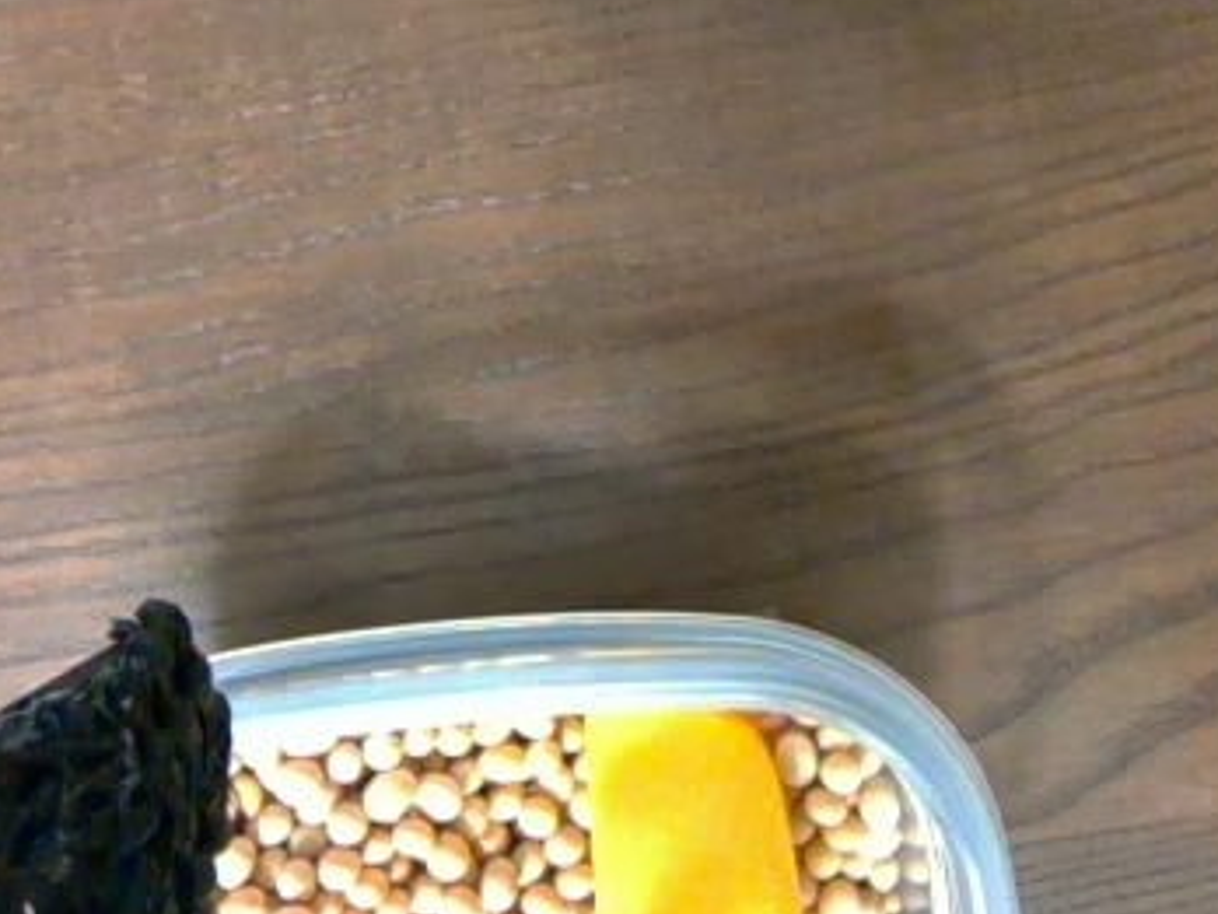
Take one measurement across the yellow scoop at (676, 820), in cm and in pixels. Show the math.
Real size ≈ 2.9 cm
Endpoints: (596, 823), (785, 816)
Size in pixels = √((785 - 596)² + (823 - 816)²) = 189 px
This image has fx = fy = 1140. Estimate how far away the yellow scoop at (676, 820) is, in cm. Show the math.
Depth = focal length · real size / size in pixels = 1140 · 2.9 / 189 = 17.5 cm
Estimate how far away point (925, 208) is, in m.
0.238
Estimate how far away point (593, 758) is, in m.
0.180
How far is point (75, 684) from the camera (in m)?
0.082
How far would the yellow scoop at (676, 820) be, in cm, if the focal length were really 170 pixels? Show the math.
Depth = focal length · real size / size in pixels = 170 · 2.9 / 189 = 2.6 cm
